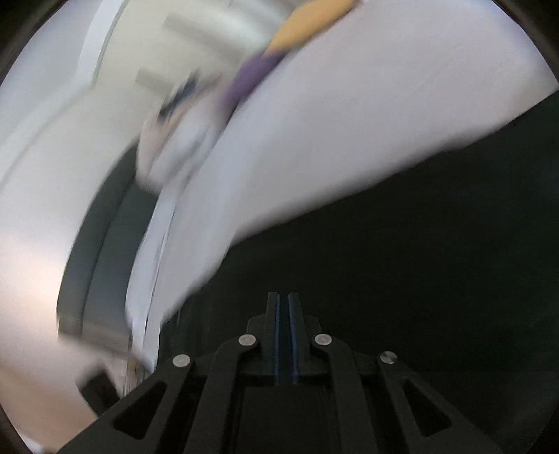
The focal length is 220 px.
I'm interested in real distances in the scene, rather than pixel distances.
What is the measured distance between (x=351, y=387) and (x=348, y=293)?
9.7 cm

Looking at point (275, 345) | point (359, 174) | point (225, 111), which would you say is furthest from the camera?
point (225, 111)

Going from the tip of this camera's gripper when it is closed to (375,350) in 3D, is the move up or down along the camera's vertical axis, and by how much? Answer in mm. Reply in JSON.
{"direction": "down", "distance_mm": 31}

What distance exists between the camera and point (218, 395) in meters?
0.05

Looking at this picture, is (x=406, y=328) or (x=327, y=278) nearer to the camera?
(x=406, y=328)

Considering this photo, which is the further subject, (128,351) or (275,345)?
(128,351)

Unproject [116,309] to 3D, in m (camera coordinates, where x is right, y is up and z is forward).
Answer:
(-1.086, -0.453, 1.084)

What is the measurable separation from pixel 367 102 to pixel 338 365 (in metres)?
0.28

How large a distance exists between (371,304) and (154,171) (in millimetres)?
1380

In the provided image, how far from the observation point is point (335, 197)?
19.7 cm

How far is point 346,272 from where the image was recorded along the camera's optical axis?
0.16 m

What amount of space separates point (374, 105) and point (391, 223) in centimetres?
16.2

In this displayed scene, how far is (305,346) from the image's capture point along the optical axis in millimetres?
79

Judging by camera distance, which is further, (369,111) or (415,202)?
(369,111)

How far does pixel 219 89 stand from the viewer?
1.02 meters

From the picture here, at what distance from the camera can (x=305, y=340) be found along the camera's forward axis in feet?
0.27

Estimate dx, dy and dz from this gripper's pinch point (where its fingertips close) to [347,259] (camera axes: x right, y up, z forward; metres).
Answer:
(0.052, 0.023, 0.031)

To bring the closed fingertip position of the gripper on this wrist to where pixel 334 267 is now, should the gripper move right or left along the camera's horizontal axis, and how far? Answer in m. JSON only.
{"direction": "right", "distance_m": 0.044}

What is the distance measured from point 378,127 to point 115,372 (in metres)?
1.75

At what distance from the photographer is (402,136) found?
156mm

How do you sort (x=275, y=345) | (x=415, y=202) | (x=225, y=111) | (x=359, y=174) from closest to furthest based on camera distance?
(x=275, y=345)
(x=415, y=202)
(x=359, y=174)
(x=225, y=111)

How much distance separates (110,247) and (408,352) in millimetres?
1721

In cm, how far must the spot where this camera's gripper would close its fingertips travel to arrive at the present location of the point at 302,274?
6.5

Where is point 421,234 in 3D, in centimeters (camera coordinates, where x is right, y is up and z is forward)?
(9.4, 0.5, 11.9)

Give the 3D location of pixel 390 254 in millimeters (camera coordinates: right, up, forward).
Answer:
(77, -9, 133)

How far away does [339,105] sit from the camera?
0.26 meters

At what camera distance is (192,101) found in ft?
3.11
